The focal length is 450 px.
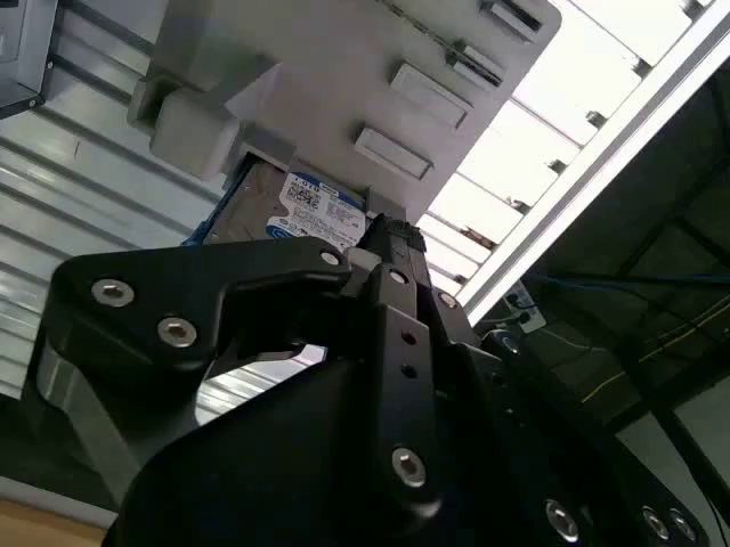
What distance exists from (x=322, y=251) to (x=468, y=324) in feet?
0.150

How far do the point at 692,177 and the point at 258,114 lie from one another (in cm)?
127.2

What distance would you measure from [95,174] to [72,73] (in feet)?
0.241

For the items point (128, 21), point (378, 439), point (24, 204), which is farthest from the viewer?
point (24, 204)

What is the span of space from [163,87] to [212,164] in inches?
5.36

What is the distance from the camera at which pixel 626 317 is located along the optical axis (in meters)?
1.393

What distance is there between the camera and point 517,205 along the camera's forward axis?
35.6 cm

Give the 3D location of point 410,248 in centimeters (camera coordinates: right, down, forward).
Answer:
(1.6, -0.7, 15.2)

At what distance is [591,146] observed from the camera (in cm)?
32.8

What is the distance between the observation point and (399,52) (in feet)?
0.949

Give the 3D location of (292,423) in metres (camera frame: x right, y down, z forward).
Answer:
(-0.011, 0.024, 0.071)

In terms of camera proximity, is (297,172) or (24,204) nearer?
(297,172)

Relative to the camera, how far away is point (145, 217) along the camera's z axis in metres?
0.366

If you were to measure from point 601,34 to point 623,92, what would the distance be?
4.3 centimetres

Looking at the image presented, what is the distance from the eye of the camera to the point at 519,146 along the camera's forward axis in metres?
0.330

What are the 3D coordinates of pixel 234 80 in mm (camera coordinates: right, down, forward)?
(-67, -100, 235)

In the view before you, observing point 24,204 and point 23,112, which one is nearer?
point 23,112

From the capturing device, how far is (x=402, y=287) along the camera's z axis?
0.387 ft

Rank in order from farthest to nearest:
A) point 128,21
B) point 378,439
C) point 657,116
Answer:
1. point 657,116
2. point 128,21
3. point 378,439

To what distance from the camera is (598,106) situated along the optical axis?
31.3 centimetres

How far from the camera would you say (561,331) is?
144.3 cm

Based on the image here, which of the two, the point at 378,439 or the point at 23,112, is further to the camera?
the point at 23,112

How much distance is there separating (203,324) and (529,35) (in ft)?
0.881
